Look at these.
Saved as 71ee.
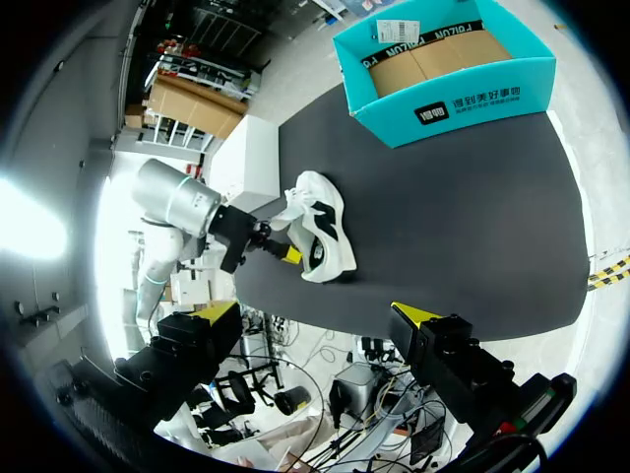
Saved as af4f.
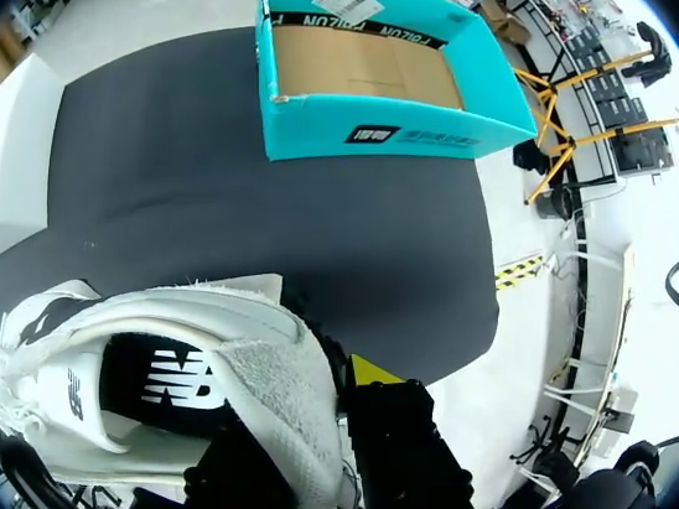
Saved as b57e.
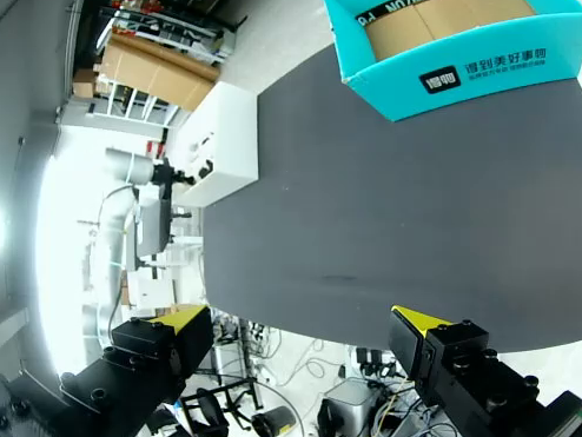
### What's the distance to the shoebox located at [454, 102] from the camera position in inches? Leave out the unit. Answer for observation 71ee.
9.2

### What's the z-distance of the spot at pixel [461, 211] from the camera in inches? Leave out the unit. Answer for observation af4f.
17.2

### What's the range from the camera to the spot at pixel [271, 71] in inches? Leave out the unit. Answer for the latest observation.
83.3

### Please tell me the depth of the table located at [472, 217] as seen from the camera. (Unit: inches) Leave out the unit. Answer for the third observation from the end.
11.6

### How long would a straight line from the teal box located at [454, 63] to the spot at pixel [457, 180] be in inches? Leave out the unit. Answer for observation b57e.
7.1

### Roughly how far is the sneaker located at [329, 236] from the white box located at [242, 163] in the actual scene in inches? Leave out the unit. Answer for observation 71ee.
15.1

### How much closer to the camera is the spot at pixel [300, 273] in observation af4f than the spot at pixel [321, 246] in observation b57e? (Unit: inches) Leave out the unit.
6.6

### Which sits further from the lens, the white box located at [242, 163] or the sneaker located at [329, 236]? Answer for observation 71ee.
white box

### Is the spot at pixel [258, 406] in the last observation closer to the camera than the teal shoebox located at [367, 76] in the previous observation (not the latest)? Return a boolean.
false

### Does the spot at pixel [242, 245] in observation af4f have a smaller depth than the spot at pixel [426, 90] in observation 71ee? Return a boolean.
false

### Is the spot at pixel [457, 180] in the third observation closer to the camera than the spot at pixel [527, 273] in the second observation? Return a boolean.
true

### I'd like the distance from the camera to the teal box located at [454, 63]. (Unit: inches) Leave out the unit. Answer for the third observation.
8.9

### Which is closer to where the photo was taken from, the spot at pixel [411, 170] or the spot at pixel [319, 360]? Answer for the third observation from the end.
spot at pixel [411, 170]

